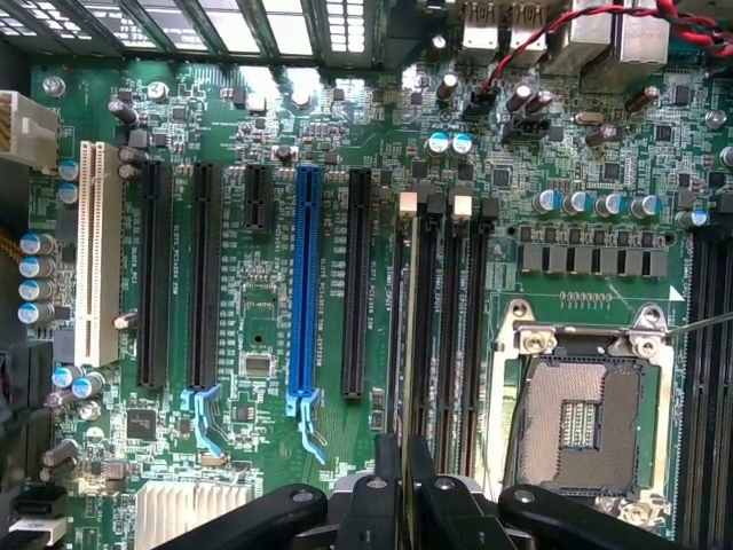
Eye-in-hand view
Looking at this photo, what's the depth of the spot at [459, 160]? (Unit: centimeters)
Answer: 18.5 cm
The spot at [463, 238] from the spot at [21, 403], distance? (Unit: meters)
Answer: 0.182 m
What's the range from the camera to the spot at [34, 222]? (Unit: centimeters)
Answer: 18.2 cm
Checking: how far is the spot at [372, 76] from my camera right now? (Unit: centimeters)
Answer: 18.4 cm
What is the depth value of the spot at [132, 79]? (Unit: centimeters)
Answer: 18.2 cm
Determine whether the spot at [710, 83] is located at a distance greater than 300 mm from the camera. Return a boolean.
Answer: false
